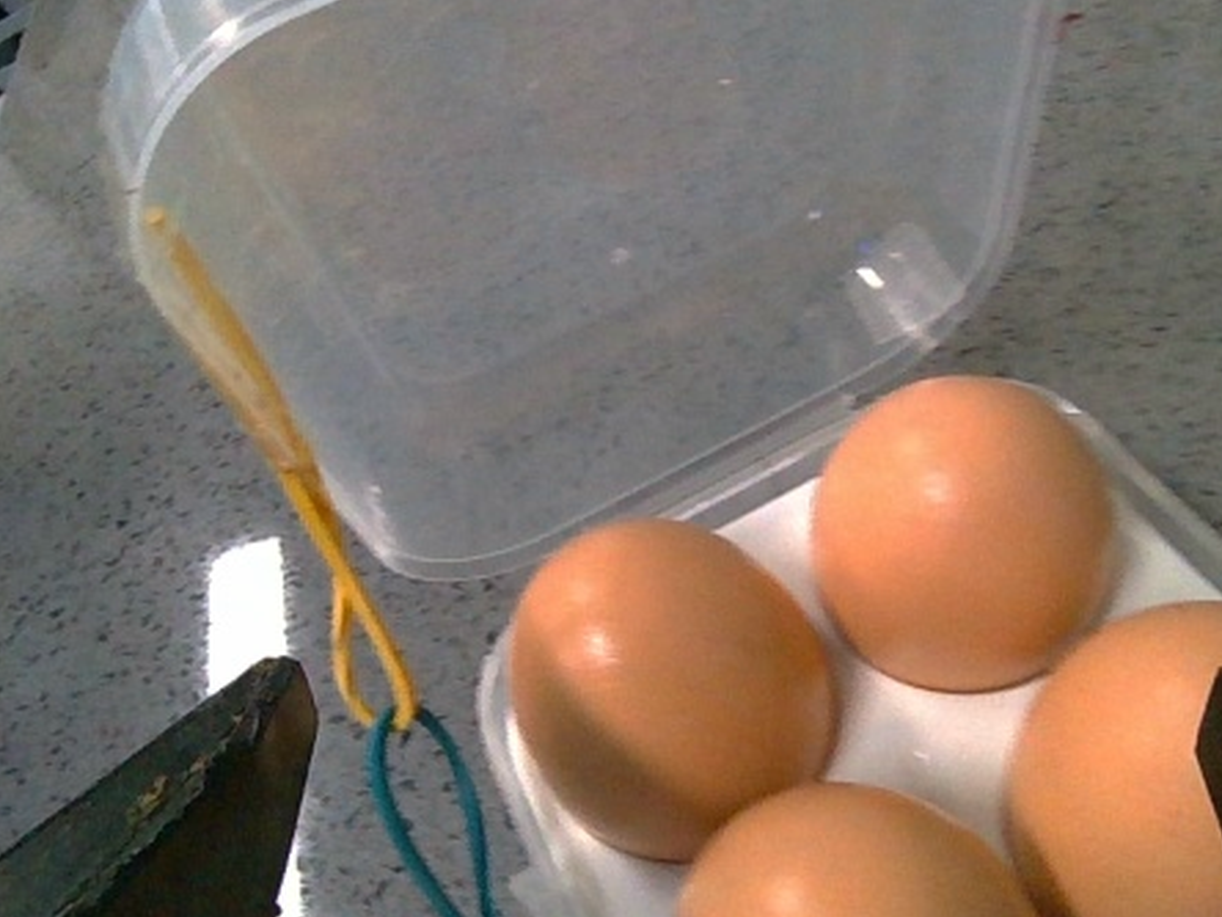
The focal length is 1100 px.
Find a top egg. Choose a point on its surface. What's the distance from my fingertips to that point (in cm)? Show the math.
Where the fingertips would meet: pixel (737, 694), depth ≈ 10.0 cm
Top egg: pixel (964, 505), depth ≈ 14.1 cm
Ahead = object depth - fingertip depth = 14.1 - 10.0 = 4.1 cm
Right of the fingertips ≈ 3.2 cm
Down from the fingertips ≈ -1.5 cm
Total distance = sqrt(ahead^2 + right^2 + down^2) = sqrt(4.1^2 + 3.2^2 + (-1.5)^2) = 5.4 cm
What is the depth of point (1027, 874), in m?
0.12
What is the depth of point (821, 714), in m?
0.14
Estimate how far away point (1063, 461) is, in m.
0.15
